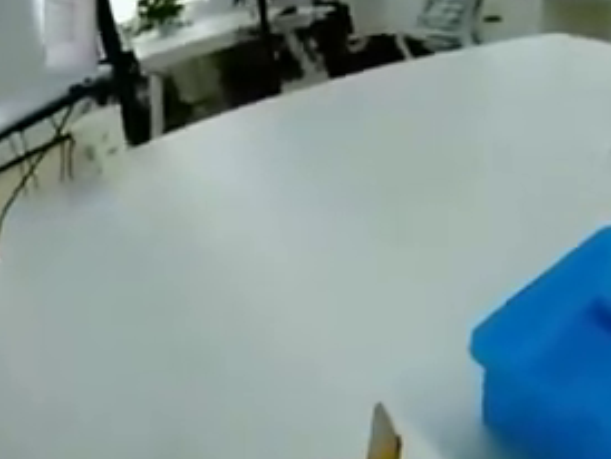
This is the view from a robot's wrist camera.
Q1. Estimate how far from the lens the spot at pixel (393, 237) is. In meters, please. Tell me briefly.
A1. The spot at pixel (393, 237) sits 0.336 meters from the camera.

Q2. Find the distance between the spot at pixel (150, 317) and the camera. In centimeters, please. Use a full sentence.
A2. Along the camera's viewing axis, the spot at pixel (150, 317) is 31.2 centimeters out.

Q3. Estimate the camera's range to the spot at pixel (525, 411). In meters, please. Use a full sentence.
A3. Measured from the camera, the spot at pixel (525, 411) is 0.161 meters away.

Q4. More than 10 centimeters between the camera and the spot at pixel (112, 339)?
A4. yes

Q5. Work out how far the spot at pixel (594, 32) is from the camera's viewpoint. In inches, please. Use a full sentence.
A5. The spot at pixel (594, 32) has a depth from the camera of 113.8 inches.

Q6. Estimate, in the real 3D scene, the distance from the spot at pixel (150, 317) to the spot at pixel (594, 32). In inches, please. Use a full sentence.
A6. In the real scene, the spot at pixel (150, 317) and the spot at pixel (594, 32) are separated by 149.4 inches, point to point.

